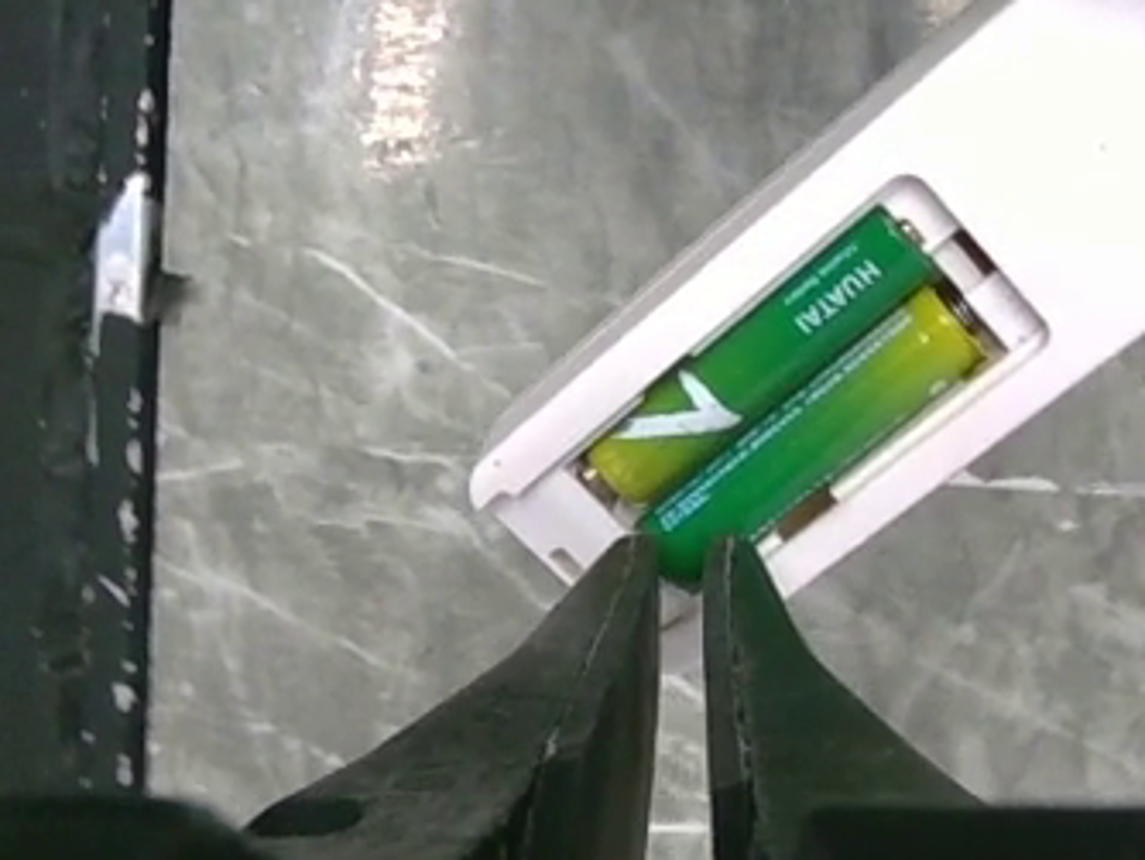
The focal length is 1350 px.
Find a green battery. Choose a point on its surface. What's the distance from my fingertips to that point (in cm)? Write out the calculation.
Where the fingertips would meet: at (679, 571), depth ≈ 14.9 cm
Green battery: at (875, 265), depth ≈ 13.4 cm
Ahead = object depth - fingertip depth = 13.4 - 14.9 = -1.5 cm
Right of the fingertips ≈ 2.0 cm
Down from the fingertips ≈ -3.2 cm
Straight-line distance = √(ahead² + right² + down²) = √((-1.5)² + 2.0² + (-3.2)²) = 4.1 cm
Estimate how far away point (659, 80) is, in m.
0.278
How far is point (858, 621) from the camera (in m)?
0.289
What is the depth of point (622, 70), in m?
0.278
